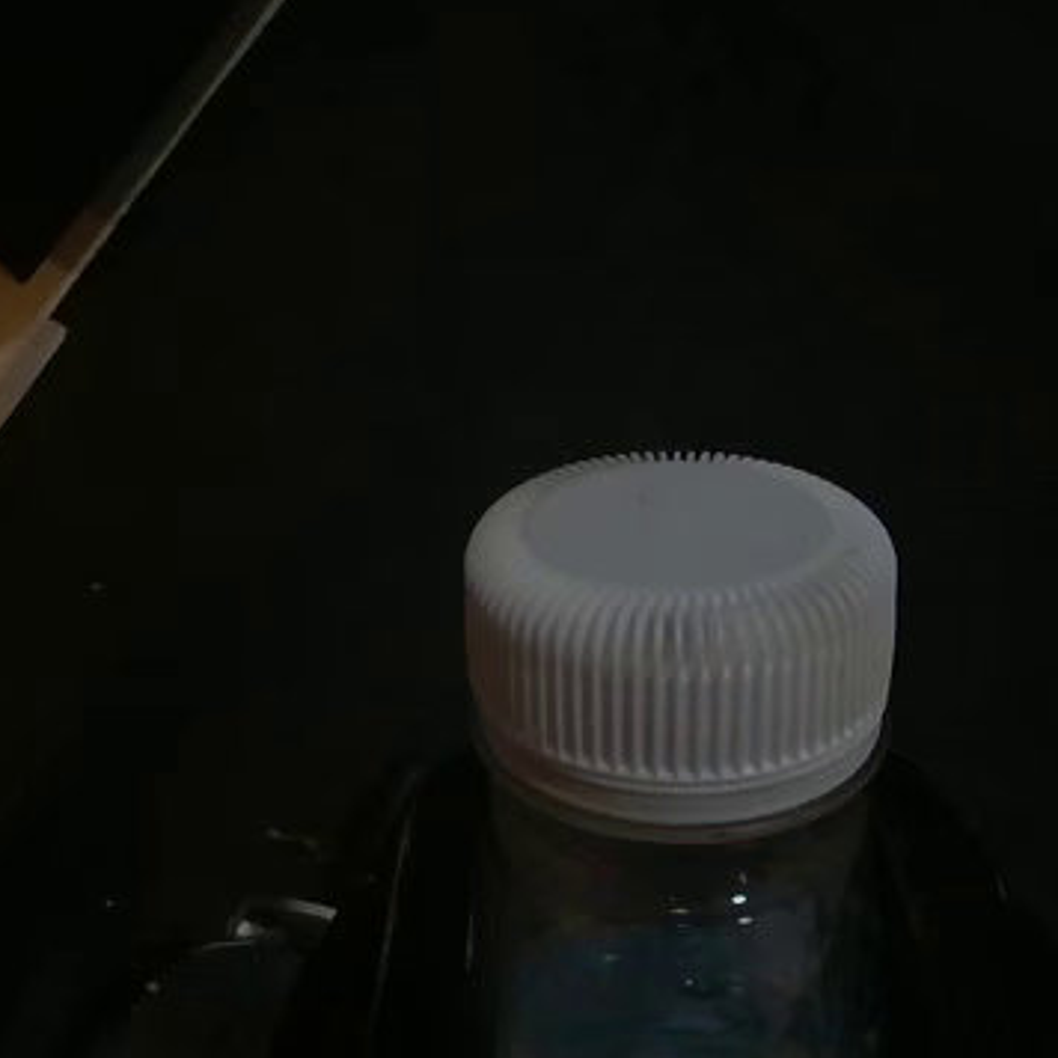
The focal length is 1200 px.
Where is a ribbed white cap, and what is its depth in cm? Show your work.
Position in the image: (679, 628)
Edges: (468, 641), (893, 641)
Size in the image = 893 - 468 = 425 px
Actual size ≈ 2.6 cm
Depth = focal length × actual size / size in the image = 1200 × 2.6 / 425 = 7.3 cm
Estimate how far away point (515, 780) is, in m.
0.075
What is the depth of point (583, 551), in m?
0.073
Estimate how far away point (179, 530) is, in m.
0.553
